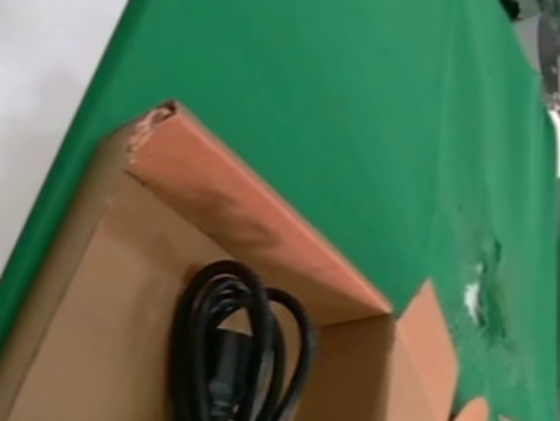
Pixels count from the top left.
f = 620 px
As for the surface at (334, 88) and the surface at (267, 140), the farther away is the surface at (334, 88).
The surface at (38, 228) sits 0.23 m from the camera.
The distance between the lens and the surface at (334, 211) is 0.40 m.
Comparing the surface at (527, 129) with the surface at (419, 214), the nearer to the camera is the surface at (419, 214).
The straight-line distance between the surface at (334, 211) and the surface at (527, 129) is 0.48 m.
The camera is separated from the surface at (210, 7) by 0.34 m.
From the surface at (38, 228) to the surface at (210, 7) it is 0.17 m.
